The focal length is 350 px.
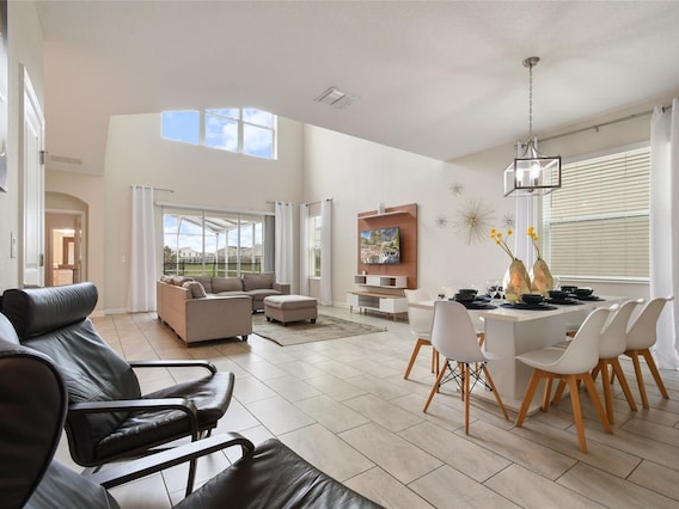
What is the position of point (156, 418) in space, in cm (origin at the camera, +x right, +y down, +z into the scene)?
(-86, 77, 165)

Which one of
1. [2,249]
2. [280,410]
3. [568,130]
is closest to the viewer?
[2,249]

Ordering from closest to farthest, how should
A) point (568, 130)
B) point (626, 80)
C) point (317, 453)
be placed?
point (317, 453) < point (626, 80) < point (568, 130)

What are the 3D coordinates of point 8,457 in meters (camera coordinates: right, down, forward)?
(-0.47, 0.29, 0.51)

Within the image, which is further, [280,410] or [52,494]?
[280,410]

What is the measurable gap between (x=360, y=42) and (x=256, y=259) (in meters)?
7.24

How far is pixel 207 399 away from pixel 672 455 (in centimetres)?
262

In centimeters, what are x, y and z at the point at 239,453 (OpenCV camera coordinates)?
(-60, 120, 211)

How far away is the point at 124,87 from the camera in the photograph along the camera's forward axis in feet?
11.3

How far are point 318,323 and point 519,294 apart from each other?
151 inches

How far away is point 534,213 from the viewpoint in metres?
4.49

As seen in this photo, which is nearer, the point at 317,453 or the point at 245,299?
the point at 317,453

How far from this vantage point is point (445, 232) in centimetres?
589

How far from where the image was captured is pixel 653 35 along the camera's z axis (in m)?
2.51

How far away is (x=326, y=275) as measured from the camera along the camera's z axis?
8.60 metres

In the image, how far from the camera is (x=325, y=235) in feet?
28.3

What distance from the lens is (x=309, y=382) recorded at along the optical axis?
3184 millimetres

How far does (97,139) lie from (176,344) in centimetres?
302

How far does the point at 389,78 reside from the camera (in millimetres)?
3163

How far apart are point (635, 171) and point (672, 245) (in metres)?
0.96

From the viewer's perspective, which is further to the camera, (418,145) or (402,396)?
(418,145)

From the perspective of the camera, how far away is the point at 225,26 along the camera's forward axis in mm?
2528

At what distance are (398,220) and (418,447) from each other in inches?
204
